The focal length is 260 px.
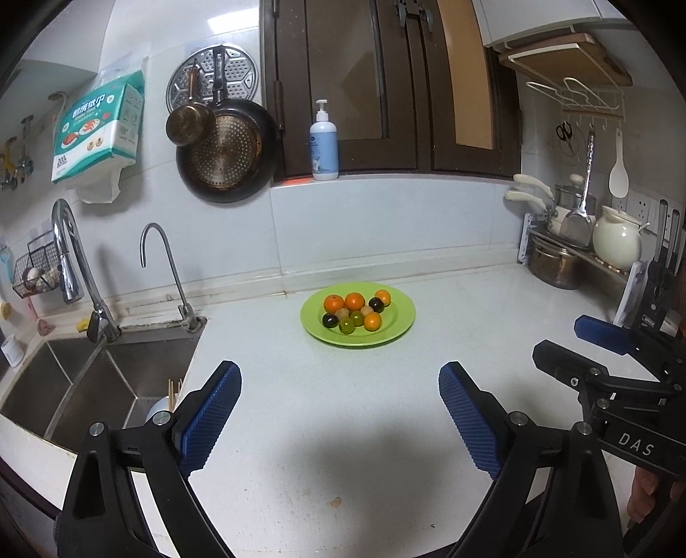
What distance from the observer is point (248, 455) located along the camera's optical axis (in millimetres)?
253

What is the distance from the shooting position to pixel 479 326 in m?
0.443

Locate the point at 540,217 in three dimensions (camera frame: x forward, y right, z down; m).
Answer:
(0.600, 0.601, -0.220)

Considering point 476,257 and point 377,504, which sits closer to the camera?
point 377,504

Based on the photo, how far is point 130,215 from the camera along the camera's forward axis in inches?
17.80

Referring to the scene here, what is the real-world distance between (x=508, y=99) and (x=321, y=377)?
35.20 inches

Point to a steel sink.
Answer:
(86, 378)

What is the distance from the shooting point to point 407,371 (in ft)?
1.200

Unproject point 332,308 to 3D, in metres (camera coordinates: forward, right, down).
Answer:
(0.489, -0.015, 0.033)

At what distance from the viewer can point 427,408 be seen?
0.992 ft

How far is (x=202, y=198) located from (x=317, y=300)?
0.331 meters

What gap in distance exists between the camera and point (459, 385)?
0.308ft

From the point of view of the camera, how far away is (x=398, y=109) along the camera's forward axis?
0.516 m

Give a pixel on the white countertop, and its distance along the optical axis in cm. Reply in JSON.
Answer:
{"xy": [343, 428], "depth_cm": 28.8}

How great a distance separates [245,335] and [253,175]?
1.001 ft

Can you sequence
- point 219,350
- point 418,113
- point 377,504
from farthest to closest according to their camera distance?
point 418,113, point 219,350, point 377,504

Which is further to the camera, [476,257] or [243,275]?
[476,257]

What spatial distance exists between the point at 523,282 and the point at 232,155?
29.46 inches

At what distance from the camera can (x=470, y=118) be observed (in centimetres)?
54.5

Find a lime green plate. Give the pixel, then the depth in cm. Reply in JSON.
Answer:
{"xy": [399, 319], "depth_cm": 45.9}
